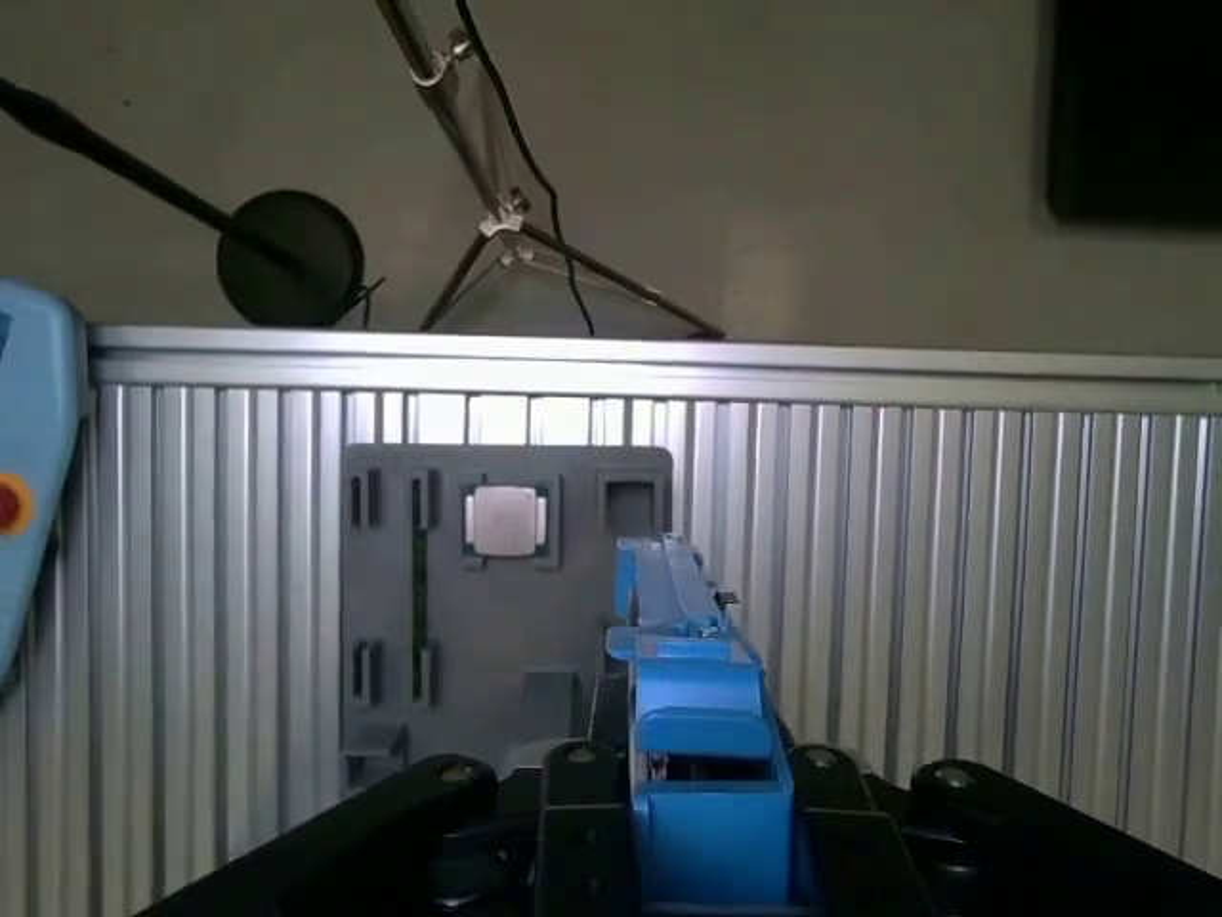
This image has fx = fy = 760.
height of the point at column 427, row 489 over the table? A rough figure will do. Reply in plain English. Its height is 3 centimetres.
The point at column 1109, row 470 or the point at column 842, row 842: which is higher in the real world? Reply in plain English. It's the point at column 842, row 842.
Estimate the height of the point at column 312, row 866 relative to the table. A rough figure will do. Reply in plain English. Its height is 40 centimetres.
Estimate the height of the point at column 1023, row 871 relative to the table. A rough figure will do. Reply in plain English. Its height is 39 centimetres.
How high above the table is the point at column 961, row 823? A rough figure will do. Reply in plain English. It's 38 centimetres up.
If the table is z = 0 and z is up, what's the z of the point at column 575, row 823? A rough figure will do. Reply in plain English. Its height is 39 centimetres.
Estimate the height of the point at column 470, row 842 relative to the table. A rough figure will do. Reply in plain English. It's 38 centimetres up.
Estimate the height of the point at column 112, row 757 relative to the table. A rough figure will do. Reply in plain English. It's 0 centimetres up.
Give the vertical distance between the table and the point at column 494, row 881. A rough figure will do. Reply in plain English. Its height is 38 centimetres.
